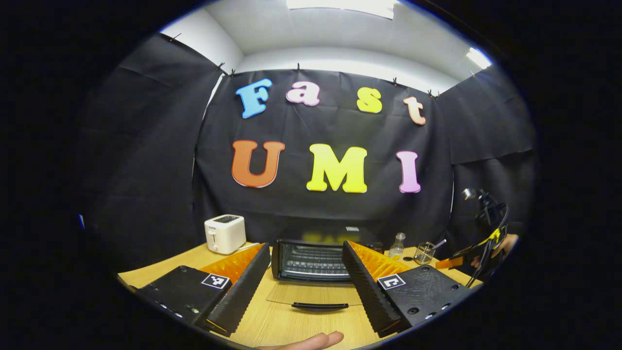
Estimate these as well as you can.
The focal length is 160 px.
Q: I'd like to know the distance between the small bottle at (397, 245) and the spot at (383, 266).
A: The distance separating the small bottle at (397, 245) and the spot at (383, 266) is roughly 473 mm.
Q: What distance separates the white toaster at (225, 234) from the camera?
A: The distance between the lens and the white toaster at (225, 234) is 481 mm.
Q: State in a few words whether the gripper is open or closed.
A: The gripper is open.
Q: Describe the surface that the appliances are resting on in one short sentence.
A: They are resting on a light wooden tabletop.
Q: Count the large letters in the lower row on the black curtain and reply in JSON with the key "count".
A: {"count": 3}
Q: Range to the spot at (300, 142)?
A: Along the camera's viewing axis, the spot at (300, 142) is 808 mm out.
